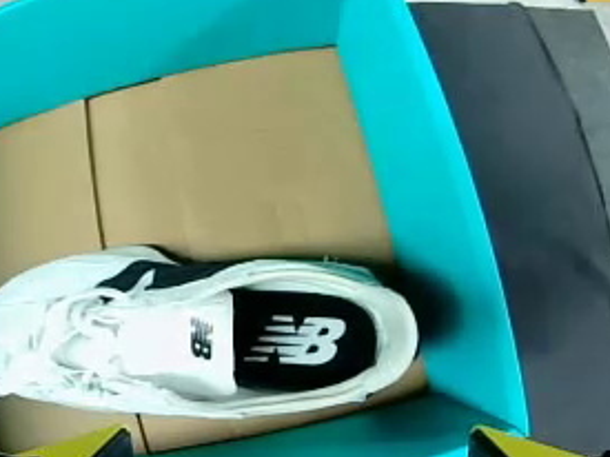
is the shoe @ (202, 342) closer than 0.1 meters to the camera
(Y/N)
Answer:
N
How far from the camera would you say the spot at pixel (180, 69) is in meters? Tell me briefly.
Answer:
Relative to the camera, the spot at pixel (180, 69) sits at a depth of 0.347 meters.
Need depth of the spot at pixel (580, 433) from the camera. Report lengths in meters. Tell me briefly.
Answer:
The estimated depth of the spot at pixel (580, 433) from the camera is 0.321 meters.
